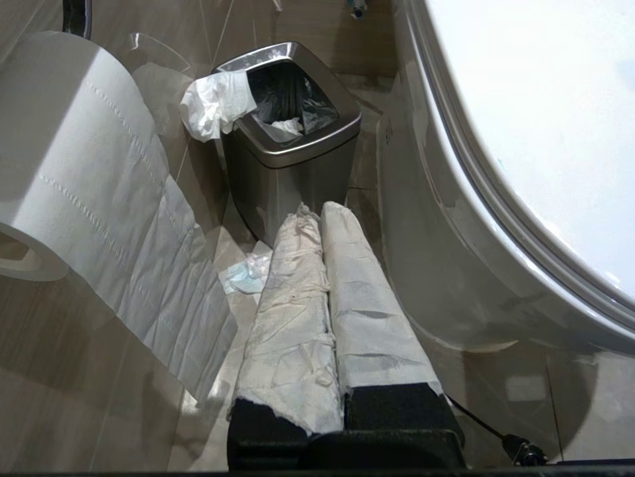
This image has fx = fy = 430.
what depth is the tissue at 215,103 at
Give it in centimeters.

62.2cm.

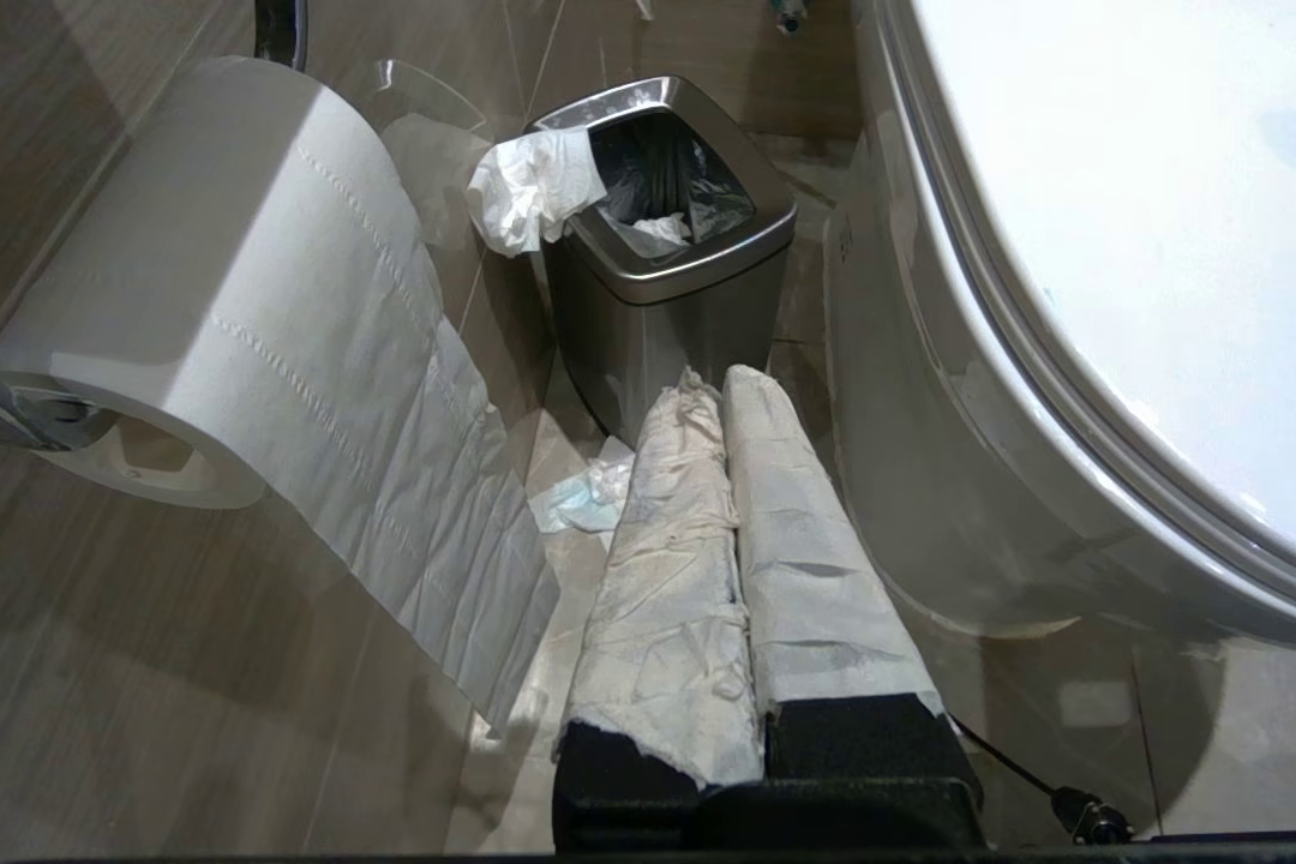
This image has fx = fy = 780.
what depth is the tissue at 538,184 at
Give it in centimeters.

62.4cm.

